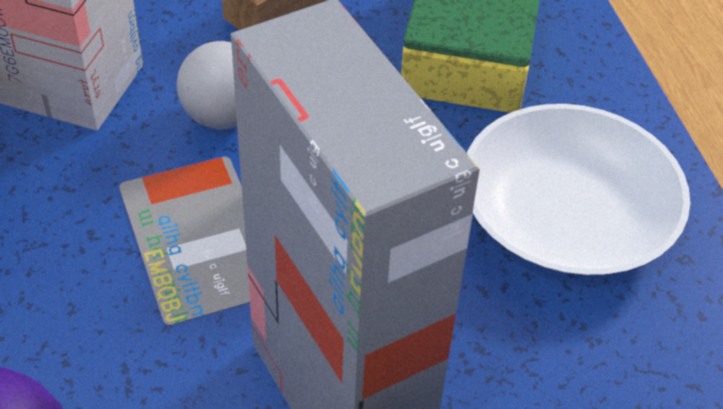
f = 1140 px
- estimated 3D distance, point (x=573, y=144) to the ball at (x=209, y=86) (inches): 7.0
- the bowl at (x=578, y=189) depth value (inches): 21.1
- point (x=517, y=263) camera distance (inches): 20.2
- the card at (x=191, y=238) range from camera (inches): 20.3
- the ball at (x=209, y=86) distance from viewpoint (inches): 20.9
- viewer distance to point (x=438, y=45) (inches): 21.6
